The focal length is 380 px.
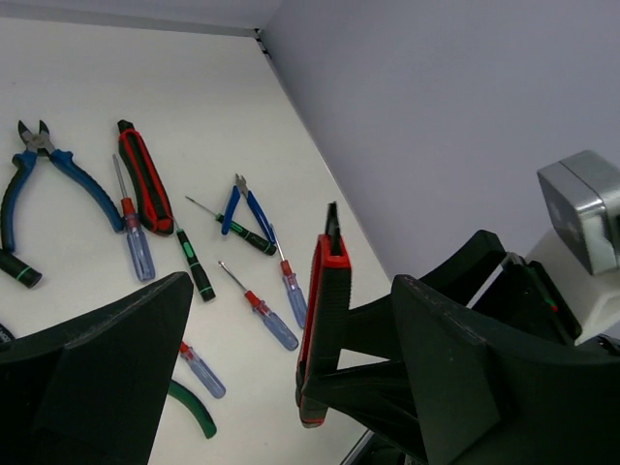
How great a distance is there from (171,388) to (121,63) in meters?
0.438

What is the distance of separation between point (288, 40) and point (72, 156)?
1.639 ft

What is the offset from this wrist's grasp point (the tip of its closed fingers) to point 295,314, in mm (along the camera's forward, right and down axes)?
(396, -9, 92)

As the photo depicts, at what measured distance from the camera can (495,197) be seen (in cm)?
59.7

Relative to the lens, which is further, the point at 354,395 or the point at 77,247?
the point at 77,247

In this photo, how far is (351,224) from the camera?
707 millimetres

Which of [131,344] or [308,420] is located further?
[308,420]

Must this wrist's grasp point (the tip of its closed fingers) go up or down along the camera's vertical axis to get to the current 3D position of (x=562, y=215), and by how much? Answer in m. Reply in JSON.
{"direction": "up", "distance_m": 0.027}

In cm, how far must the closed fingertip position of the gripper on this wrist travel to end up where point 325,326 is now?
4.3

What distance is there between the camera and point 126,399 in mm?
97

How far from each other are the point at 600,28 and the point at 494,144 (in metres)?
0.177

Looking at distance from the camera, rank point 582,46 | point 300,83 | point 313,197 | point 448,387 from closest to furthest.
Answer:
point 448,387, point 582,46, point 313,197, point 300,83

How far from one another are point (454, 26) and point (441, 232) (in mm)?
327

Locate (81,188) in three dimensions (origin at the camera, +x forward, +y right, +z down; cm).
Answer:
(42.8, -25.6, -5.7)

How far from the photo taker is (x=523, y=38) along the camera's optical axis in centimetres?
51.1

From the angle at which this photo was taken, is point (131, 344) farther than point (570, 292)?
No

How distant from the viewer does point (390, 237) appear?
0.739 meters

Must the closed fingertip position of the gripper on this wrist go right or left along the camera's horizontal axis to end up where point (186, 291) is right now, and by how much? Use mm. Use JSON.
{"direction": "left", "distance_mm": 41}

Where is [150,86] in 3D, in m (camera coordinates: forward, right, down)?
(0.539, -0.223, -0.218)

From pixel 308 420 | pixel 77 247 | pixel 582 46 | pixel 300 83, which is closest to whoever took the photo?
pixel 308 420

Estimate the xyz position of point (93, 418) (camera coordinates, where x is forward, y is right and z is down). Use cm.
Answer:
(8.3, -4.7, 4.0)

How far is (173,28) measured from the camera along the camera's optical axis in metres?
0.615

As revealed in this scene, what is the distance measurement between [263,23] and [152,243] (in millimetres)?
542

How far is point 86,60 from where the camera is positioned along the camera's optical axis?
1.613ft

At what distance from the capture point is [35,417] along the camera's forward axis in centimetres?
6.5

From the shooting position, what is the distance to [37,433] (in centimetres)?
6.7

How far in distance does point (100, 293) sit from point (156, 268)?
0.067m
